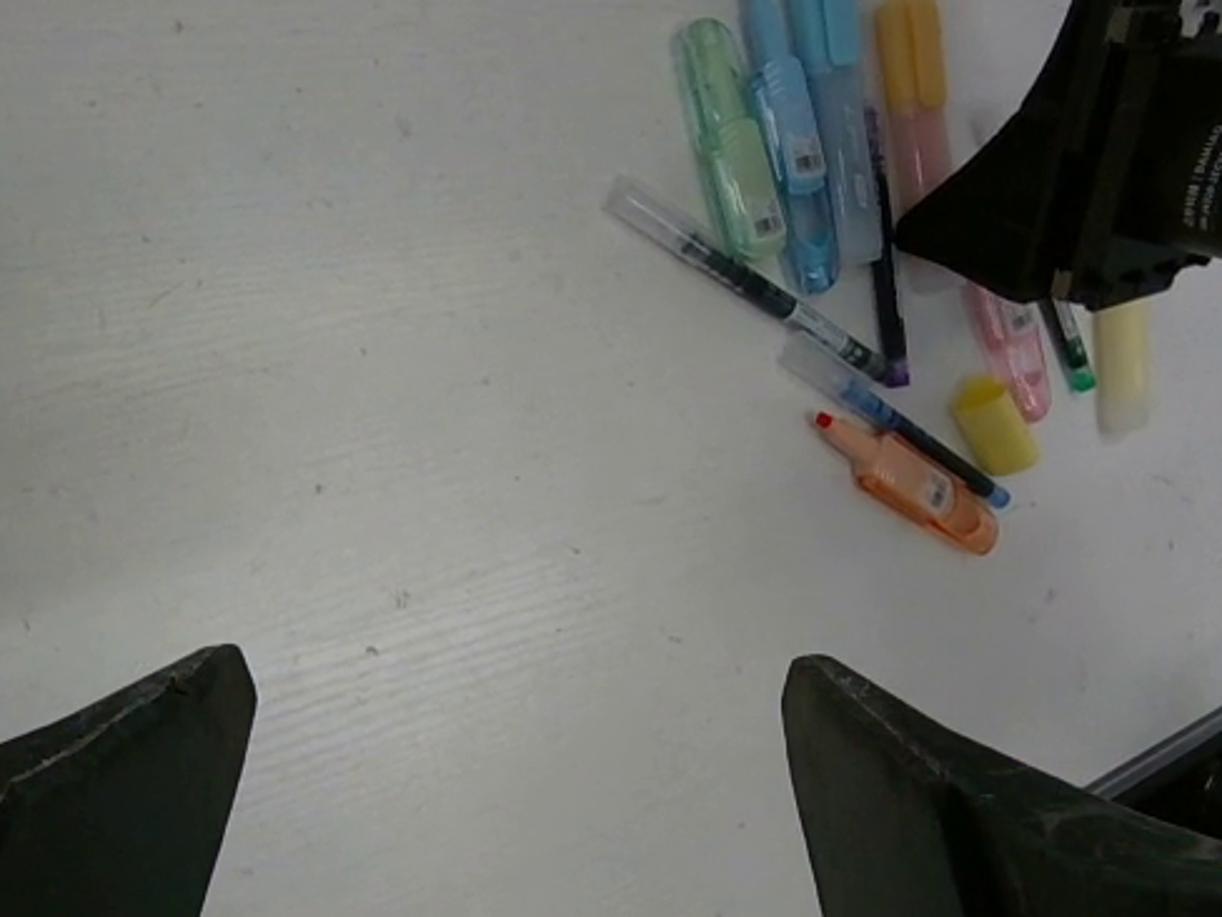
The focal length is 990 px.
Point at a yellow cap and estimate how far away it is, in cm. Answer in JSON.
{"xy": [1002, 444], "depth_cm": 43.1}
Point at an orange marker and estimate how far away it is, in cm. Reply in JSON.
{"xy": [907, 482], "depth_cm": 40.9}
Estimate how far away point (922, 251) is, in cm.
39.7
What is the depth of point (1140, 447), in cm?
50.0
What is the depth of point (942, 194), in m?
0.378
